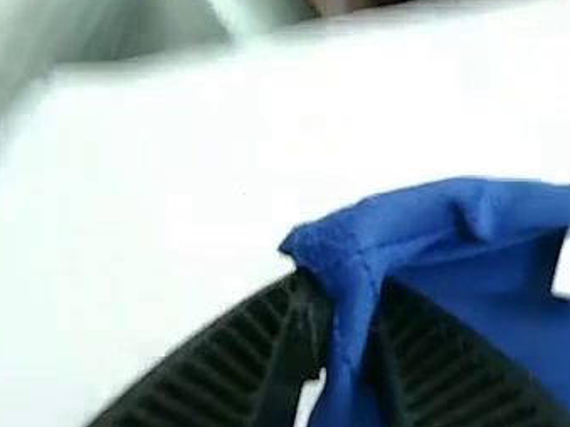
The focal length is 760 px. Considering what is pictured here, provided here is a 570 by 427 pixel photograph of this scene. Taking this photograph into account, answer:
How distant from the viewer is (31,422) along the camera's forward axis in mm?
496

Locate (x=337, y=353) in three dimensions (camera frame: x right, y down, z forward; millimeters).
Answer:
(8, 23, 124)

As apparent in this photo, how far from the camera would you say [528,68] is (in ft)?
1.58

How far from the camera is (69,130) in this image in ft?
2.07

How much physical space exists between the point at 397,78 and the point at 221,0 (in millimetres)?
758

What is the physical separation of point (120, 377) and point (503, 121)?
28.5cm

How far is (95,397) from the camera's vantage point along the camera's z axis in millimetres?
487

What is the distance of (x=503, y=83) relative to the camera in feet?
1.58

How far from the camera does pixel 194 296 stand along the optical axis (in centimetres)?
49.6

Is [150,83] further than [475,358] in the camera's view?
Yes

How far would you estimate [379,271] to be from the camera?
0.415ft

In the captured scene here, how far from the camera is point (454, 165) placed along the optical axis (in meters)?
0.47

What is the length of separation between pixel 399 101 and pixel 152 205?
0.19m

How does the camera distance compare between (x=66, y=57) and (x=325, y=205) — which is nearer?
(x=325, y=205)

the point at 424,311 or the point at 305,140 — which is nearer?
the point at 424,311

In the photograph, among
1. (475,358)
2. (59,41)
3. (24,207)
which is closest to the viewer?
(475,358)

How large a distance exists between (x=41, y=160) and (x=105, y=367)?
204 millimetres

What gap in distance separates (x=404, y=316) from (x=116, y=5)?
3.087 ft

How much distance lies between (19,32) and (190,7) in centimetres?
35.0

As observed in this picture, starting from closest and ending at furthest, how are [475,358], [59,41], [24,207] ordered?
[475,358], [24,207], [59,41]

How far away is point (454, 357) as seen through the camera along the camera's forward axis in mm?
105

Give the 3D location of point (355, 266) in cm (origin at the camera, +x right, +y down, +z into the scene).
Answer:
(1.2, 0.9, 12.4)

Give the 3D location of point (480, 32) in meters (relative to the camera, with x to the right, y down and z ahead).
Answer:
(0.136, -0.126, 0.514)
